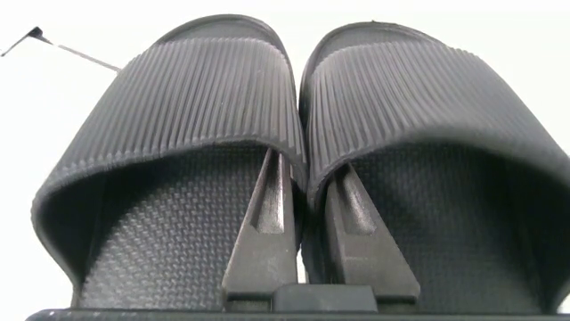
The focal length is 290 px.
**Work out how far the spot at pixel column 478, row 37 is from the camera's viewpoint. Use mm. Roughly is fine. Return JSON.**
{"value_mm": 332}

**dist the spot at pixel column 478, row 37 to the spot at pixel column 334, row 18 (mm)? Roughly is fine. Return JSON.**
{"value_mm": 172}

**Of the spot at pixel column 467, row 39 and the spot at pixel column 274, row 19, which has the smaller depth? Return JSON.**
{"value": "spot at pixel column 467, row 39"}

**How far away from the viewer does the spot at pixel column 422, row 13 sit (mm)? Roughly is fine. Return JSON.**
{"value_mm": 363}

